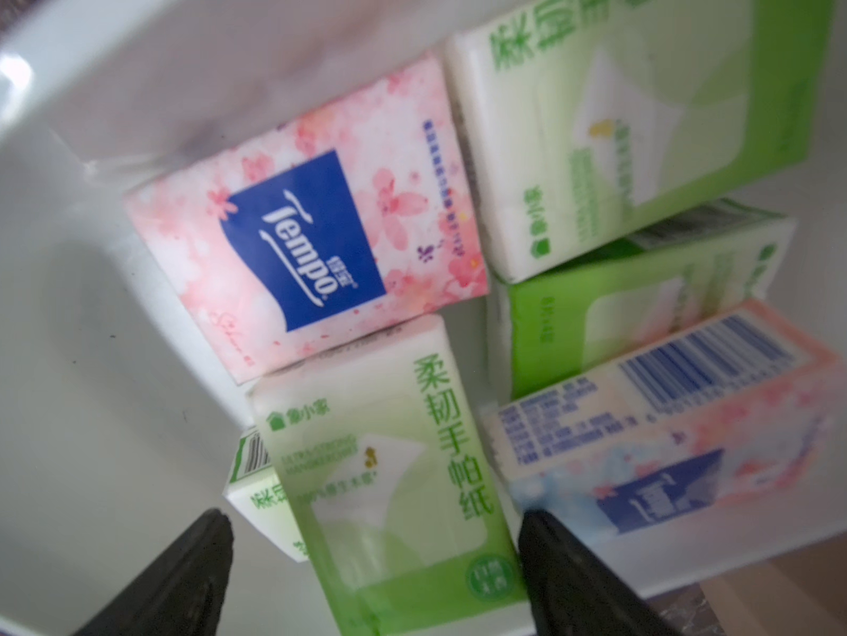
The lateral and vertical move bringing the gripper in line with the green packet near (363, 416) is zero centimetres to the left and three centimetres up.
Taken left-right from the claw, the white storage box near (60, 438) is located ten centimetres to the left.
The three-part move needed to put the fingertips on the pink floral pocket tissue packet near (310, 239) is two centimetres to the left, seven centimetres up and two centimetres forward.
